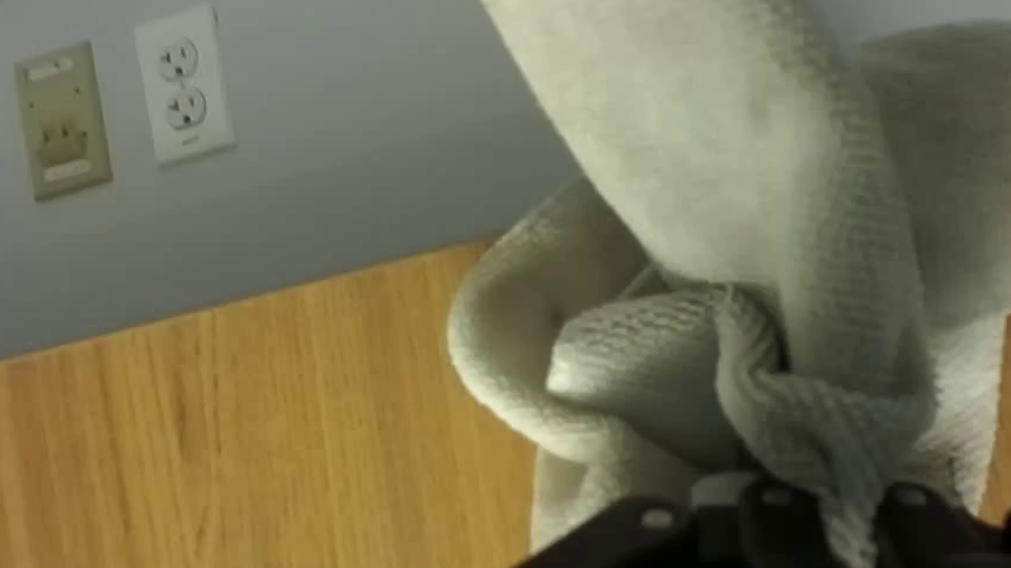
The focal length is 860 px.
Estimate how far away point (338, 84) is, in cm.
65.4
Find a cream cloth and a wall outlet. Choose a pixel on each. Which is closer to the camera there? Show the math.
Cream cloth: at (696, 99), depth ~ 14.8 cm
Wall outlet: at (184, 85), depth ~ 67.9 cm
Depths: 14.8 < 67.9
Closer to the camera: cream cloth
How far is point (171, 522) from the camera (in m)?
0.24
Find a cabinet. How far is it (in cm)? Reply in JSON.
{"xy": [165, 509], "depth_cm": 23.7}
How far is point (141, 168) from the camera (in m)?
0.68
